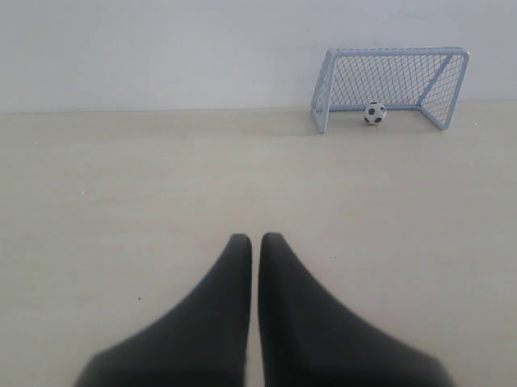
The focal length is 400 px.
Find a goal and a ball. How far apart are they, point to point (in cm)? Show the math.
Goal: pixel (392, 52), depth ≈ 61.1 cm
Ball: pixel (372, 112), depth ≈ 63.5 cm
Difference in the image plane ≈ 8.9 cm
Depth difference = 63.5 - 61.1 = 2.4 cm
Straight-line distance = √(difference in the image plane² + depth difference²) = √(8.9² + 2.4²) = 9.2 cm
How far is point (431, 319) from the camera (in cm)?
32.9
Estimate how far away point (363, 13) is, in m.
0.64
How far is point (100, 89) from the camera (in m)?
0.66
